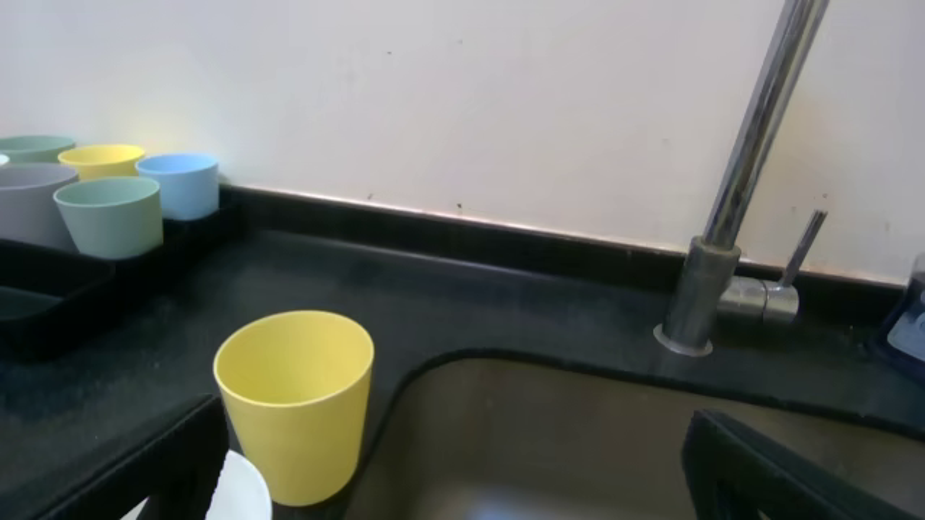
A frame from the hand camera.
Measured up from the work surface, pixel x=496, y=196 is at seven centimetres.
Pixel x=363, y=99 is fifteen centimetres above the work surface.
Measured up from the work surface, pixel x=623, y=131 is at fifteen centimetres.
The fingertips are sixteen centimetres off the work surface.
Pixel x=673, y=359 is zero centimetres above the work surface.
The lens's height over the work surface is twenty-four centimetres.
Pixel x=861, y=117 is nineteen centimetres above the work surface.
